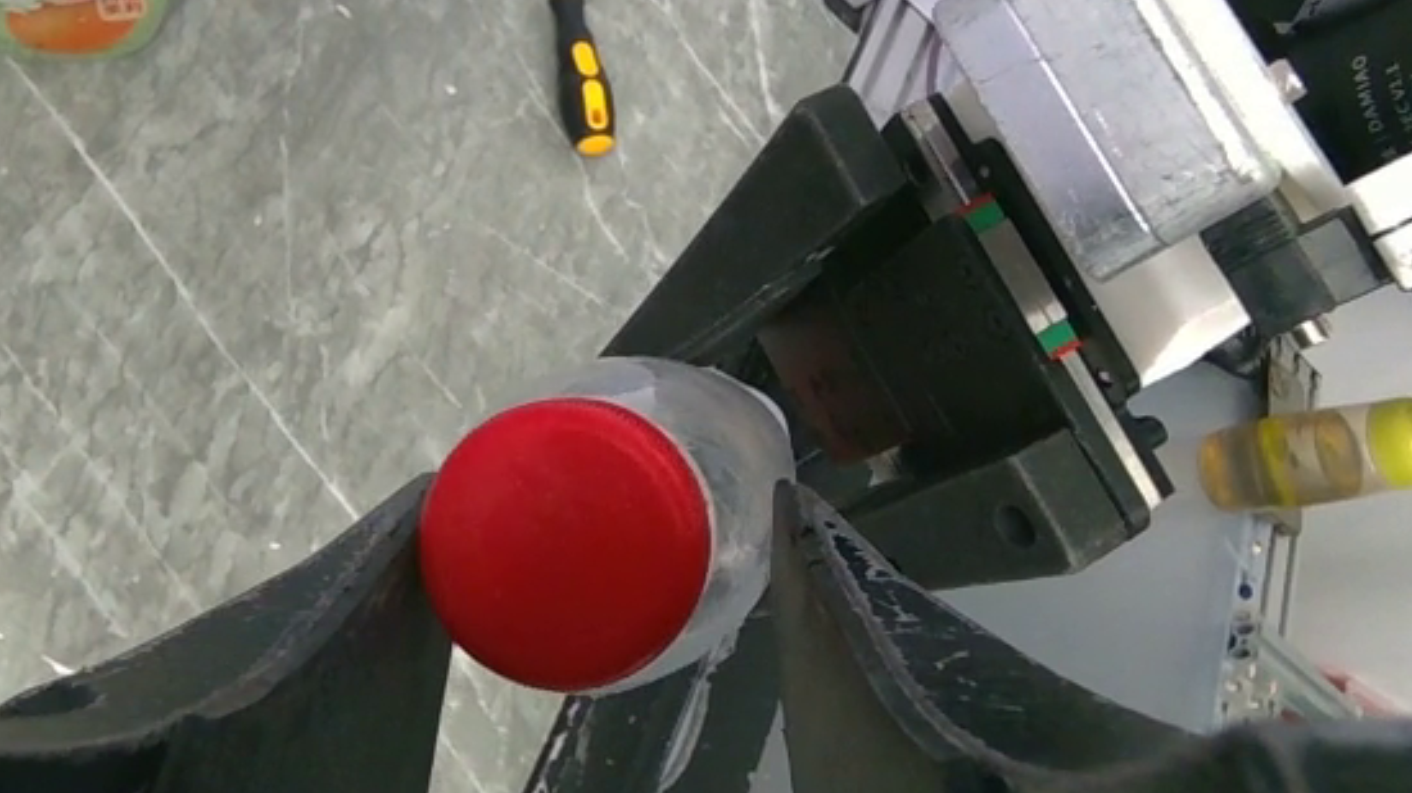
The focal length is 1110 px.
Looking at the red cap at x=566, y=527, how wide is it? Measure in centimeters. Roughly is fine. 3 cm
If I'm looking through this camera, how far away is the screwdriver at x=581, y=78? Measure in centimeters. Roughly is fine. 62 cm
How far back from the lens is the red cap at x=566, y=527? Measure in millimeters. 122 mm
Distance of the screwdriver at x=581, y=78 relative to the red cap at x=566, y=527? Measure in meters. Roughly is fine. 0.54 m
